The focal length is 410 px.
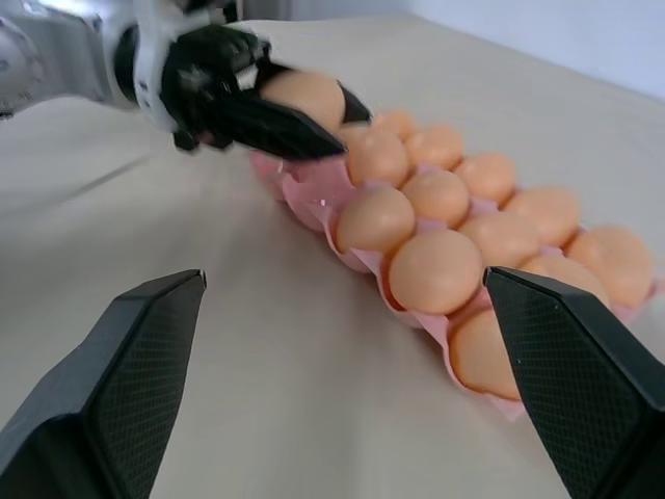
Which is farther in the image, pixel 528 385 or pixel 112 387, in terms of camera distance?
pixel 528 385

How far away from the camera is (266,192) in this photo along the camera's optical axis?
0.990 feet

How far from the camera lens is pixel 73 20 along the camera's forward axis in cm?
20.4

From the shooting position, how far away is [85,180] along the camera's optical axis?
0.295m

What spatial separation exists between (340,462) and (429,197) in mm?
145

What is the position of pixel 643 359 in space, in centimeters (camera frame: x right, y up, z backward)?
(4.8, -1.7, -6.1)

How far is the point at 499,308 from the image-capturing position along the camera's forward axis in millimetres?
98

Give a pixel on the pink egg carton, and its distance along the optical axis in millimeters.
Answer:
(317, 198), 248 millimeters

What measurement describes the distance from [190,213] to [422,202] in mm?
154

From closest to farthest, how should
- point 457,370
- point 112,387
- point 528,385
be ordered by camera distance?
point 112,387
point 528,385
point 457,370

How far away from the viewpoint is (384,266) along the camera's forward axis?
0.688 feet

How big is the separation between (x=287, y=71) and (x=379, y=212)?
4.08 inches

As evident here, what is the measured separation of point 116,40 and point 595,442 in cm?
24.9

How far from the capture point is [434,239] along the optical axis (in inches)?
7.66

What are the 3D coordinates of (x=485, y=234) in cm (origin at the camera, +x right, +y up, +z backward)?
(8.3, 0.8, -21.3)

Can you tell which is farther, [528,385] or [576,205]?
[576,205]

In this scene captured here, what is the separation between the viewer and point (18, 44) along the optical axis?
0.673 feet

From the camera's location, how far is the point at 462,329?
181mm
